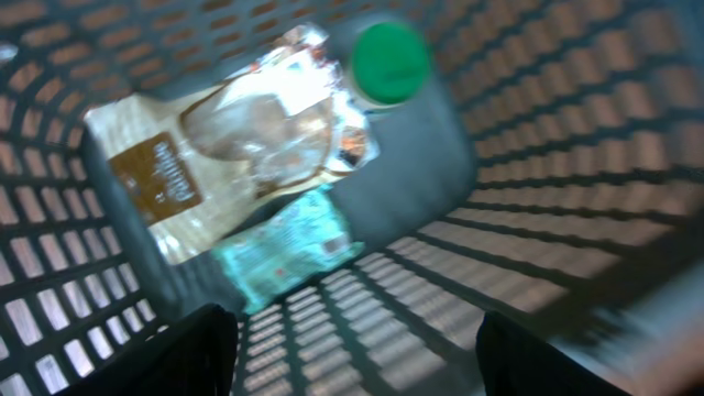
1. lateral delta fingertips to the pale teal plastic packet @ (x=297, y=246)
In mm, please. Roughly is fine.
53 millimeters left
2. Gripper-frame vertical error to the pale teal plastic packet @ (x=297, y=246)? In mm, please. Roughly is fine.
119 millimeters down
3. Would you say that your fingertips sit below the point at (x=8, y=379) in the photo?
no
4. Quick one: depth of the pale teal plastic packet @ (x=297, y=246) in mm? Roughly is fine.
341 millimeters
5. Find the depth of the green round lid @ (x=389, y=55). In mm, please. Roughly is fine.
304 millimeters
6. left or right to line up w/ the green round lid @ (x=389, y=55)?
right
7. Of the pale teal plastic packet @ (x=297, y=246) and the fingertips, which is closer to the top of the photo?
the pale teal plastic packet @ (x=297, y=246)
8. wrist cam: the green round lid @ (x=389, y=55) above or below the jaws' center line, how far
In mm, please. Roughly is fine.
48 millimeters up
